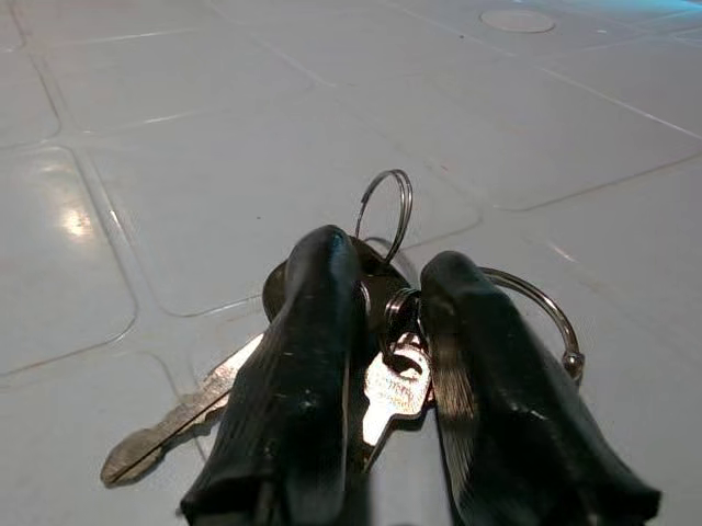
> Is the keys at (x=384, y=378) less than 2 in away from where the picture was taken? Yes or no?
No
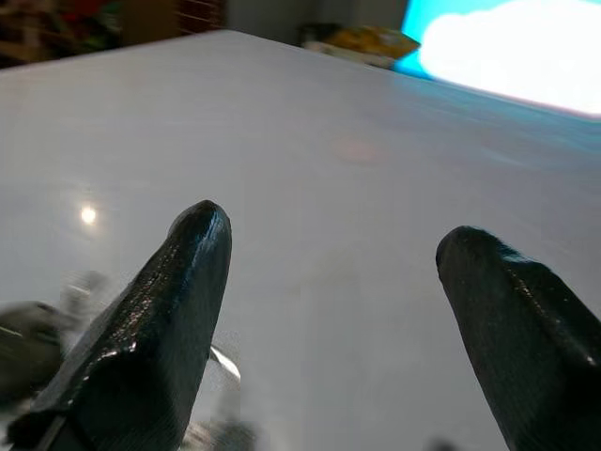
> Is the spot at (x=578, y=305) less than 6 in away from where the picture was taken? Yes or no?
Yes
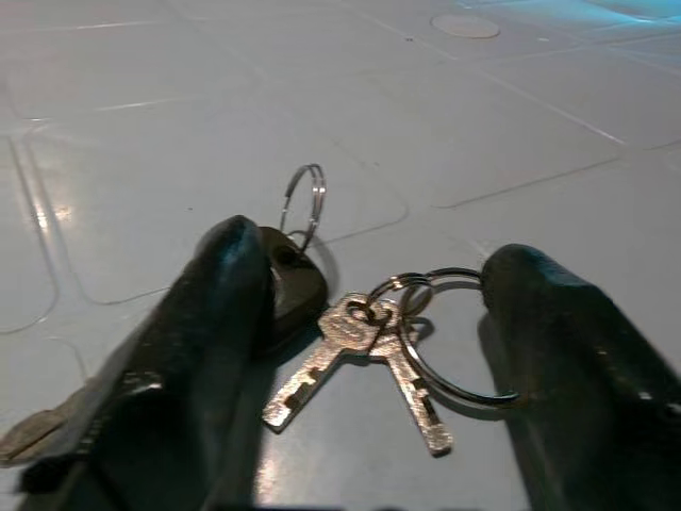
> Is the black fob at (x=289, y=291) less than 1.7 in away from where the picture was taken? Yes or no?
No
